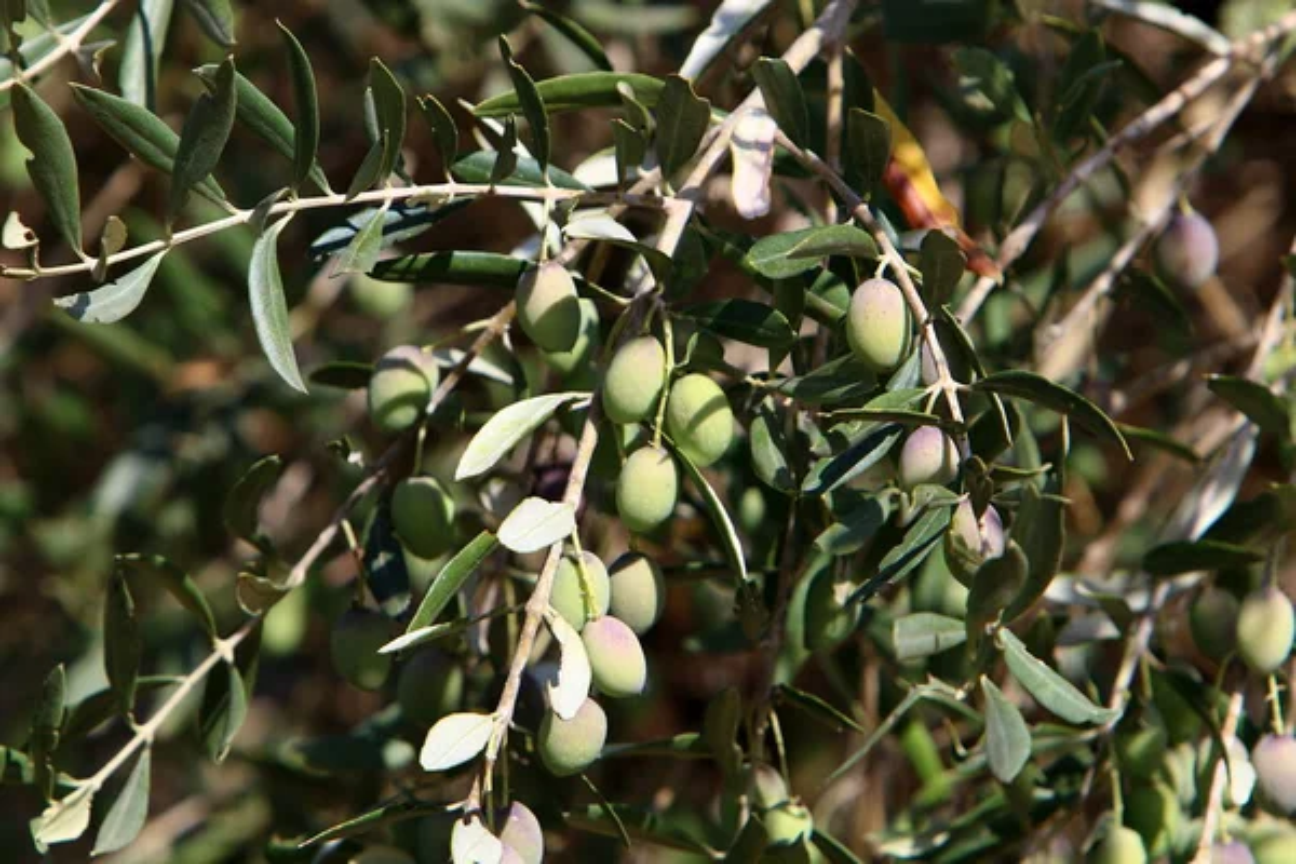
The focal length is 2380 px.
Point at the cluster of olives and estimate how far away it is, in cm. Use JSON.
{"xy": [603, 642], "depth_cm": 51.5}
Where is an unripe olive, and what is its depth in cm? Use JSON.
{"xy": [880, 325], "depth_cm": 51.4}
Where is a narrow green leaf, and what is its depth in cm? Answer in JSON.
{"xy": [579, 93], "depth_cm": 60.6}
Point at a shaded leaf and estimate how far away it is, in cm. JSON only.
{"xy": [113, 294], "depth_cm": 52.8}
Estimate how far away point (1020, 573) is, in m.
0.487
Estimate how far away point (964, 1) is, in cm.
69.0
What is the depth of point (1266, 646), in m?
0.588
